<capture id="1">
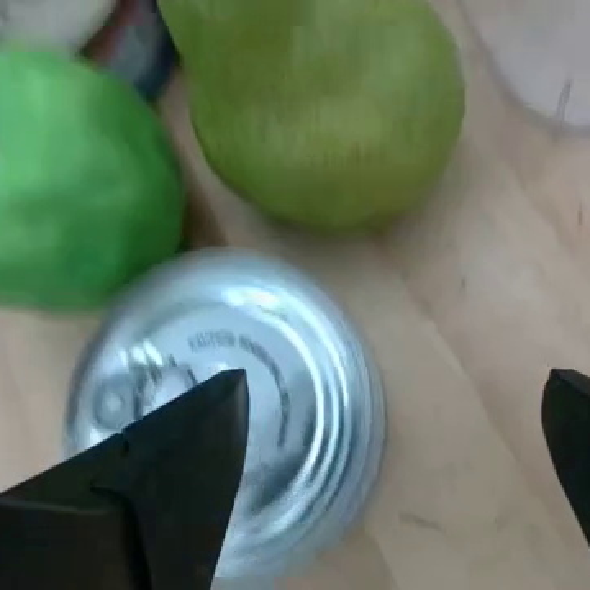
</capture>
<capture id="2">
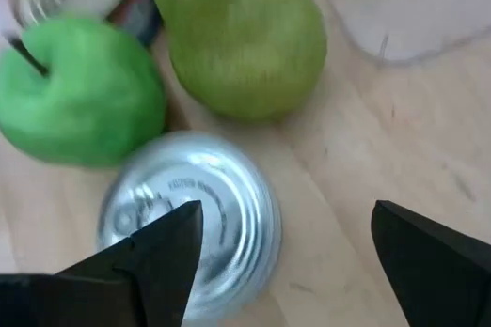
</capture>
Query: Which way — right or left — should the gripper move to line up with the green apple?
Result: left
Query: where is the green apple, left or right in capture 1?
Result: left
